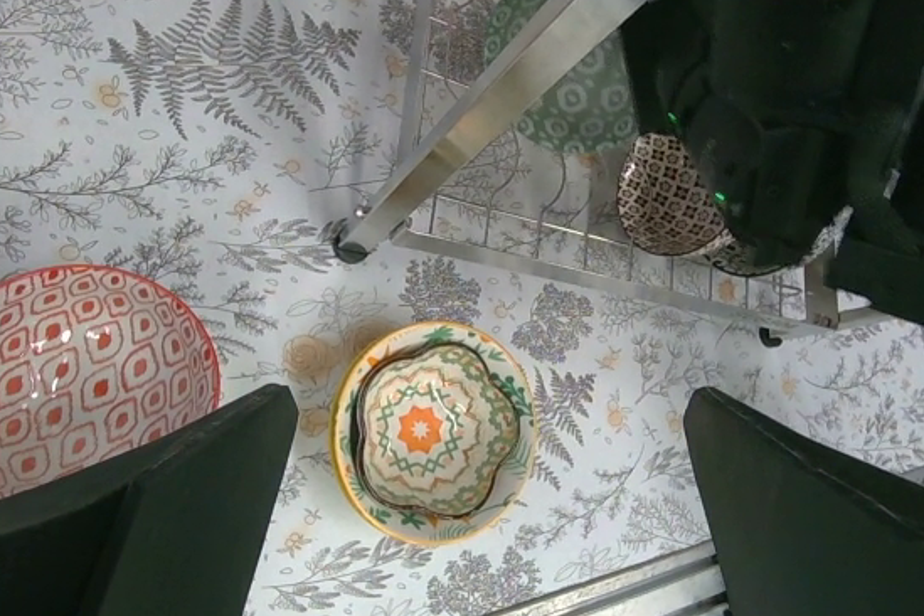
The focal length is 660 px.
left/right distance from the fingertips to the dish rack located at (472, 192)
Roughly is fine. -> That's 2 centimetres left.
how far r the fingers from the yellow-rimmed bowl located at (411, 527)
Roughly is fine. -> Estimated at 23 centimetres.
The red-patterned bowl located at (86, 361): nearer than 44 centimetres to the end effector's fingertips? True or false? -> true
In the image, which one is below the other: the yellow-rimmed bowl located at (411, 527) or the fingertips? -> The yellow-rimmed bowl located at (411, 527) appears below the fingertips in the image.
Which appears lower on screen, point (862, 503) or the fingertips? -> Point (862, 503) is lower in the 2D image.
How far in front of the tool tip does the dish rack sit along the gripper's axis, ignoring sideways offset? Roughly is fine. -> The dish rack: 29 centimetres.
